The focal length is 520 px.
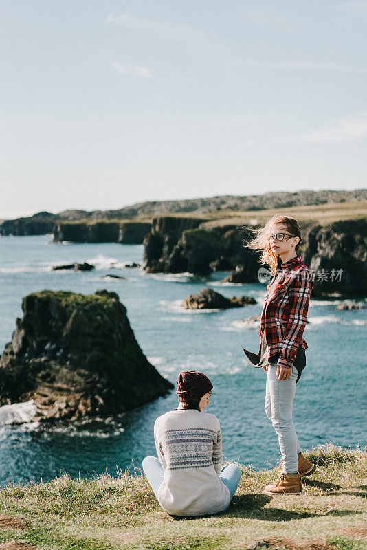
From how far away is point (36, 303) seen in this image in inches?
1314

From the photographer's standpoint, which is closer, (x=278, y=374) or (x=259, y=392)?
(x=278, y=374)

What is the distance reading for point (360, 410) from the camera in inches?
1185

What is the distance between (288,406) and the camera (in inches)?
295

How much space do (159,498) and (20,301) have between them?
72.7 metres

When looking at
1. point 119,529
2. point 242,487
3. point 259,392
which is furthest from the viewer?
point 259,392

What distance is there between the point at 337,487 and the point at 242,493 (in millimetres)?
1465

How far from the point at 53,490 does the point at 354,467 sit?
5.40m

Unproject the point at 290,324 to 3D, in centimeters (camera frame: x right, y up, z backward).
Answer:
(148, -69, -727)

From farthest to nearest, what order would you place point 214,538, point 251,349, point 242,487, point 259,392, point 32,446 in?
point 251,349 > point 259,392 > point 32,446 > point 242,487 > point 214,538

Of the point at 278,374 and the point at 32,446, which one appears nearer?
the point at 278,374

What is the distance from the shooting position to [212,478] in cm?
691

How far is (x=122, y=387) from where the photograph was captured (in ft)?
103

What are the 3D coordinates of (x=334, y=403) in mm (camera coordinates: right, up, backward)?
(9040, -7681, -31422)

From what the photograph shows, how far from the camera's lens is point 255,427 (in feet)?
91.1

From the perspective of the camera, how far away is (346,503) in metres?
7.12

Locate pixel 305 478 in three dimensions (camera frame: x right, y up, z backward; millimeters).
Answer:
(1998, -3326, -8586)

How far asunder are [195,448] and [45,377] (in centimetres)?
2659

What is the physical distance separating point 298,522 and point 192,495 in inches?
54.6

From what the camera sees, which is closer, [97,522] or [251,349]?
[97,522]

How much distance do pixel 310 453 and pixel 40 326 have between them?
84.9 ft

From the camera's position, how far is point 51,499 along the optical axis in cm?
917

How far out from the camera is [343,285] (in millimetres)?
78188
